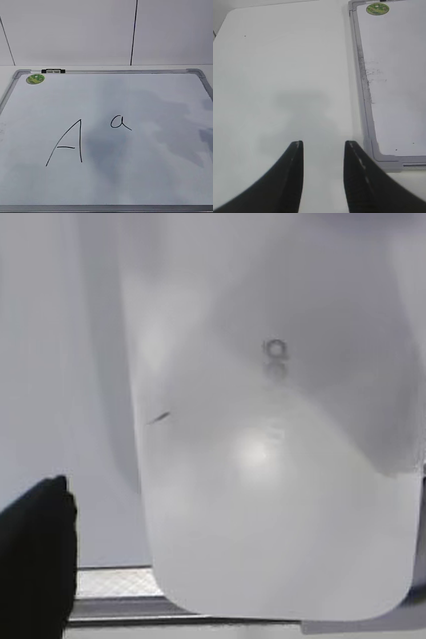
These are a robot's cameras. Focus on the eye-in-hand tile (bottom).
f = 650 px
- Camera distance of the eraser at column 278, row 350 (centimetres)? Roughly is fine.
= 14
- Please tell me whether the spot at pixel column 308, row 546 or the spot at pixel column 120, row 522 is farther from the camera.
= spot at pixel column 120, row 522
- What is the depth value of the spot at pixel column 225, row 526 (centimetres)? Roughly is fine.
= 16
- Tell me the distance from the camera to the spot at pixel column 167, row 441. In centimetres, please. Roughly is fine.
= 15
- Tell which is farther away: the spot at pixel column 69, row 604 or the spot at pixel column 164, row 397.
= spot at pixel column 164, row 397
- Less than 7cm from the camera: is that where the spot at pixel column 208, row 458 is?
= No.
